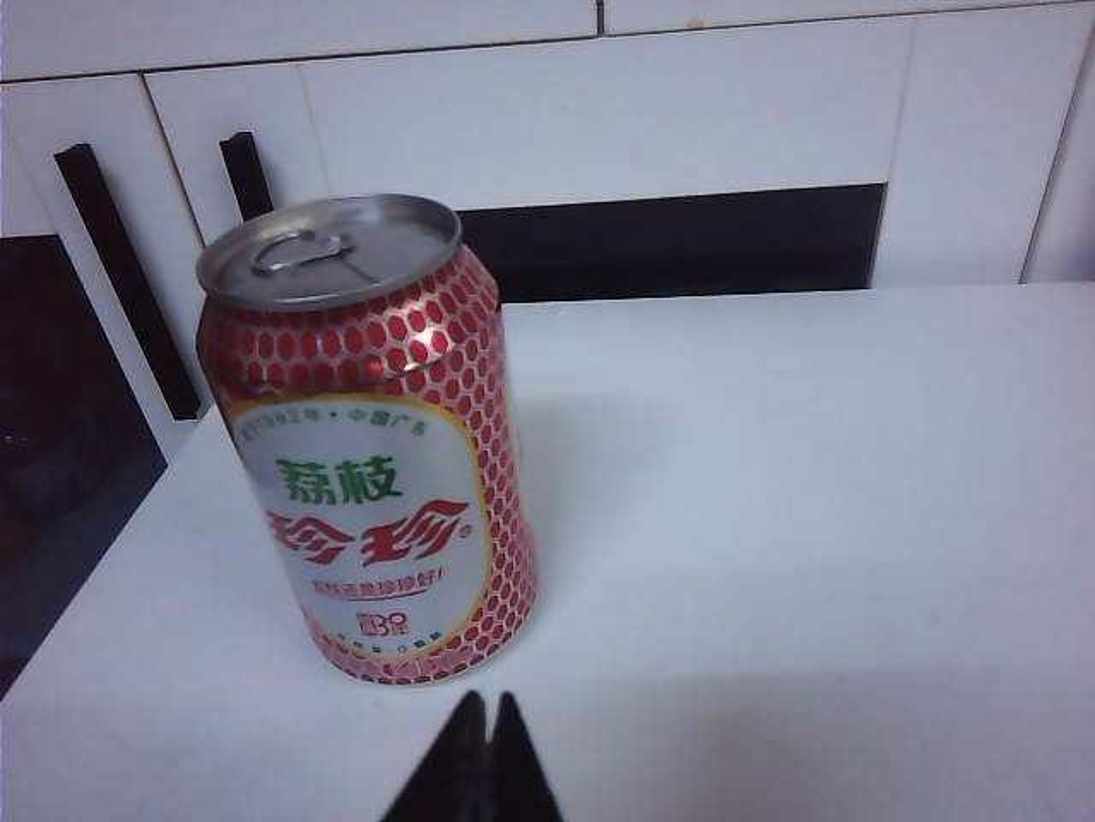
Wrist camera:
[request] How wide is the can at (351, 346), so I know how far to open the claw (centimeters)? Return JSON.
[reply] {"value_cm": 5.8}
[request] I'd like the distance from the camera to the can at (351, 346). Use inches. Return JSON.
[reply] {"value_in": 5.8}
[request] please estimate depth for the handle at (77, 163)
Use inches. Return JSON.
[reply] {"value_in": 13.8}
